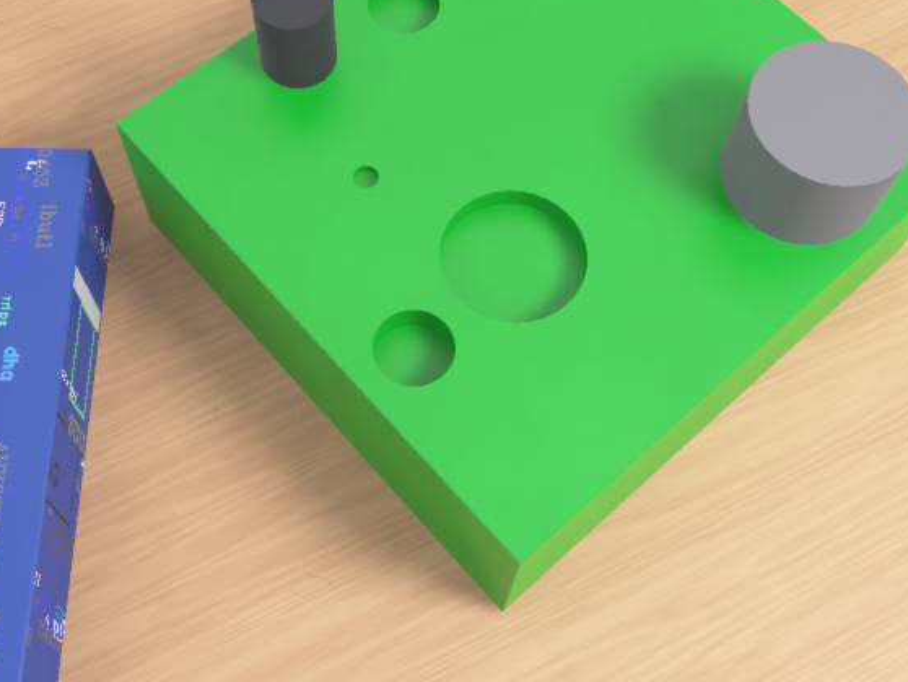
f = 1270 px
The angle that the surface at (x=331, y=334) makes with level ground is 0°.
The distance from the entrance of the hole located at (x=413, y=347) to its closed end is 1.1 cm.
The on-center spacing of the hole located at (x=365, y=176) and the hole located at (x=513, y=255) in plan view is 5.1 cm.
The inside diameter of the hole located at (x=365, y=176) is 0.8 cm.
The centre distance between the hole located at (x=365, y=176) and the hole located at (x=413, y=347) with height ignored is 5.8 cm.
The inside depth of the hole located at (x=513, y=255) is 0.8 cm.
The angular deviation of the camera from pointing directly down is 23°.
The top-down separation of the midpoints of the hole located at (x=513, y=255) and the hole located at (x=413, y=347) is 4.2 cm.
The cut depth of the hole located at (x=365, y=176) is 0.3 cm.
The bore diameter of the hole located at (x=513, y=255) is 4.4 cm.
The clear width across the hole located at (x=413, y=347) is 2.4 cm.
